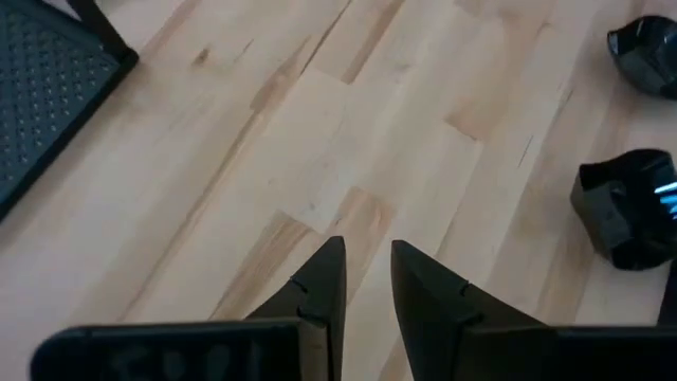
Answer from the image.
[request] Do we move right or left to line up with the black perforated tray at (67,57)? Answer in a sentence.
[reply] Measured against the claw, the black perforated tray at (67,57) lies left.
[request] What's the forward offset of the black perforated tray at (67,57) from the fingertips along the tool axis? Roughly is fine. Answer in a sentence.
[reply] The approach depth from the fingertips to the black perforated tray at (67,57) is about 21 cm.
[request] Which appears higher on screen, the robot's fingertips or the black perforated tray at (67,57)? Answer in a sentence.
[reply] The black perforated tray at (67,57) is higher in the picture.
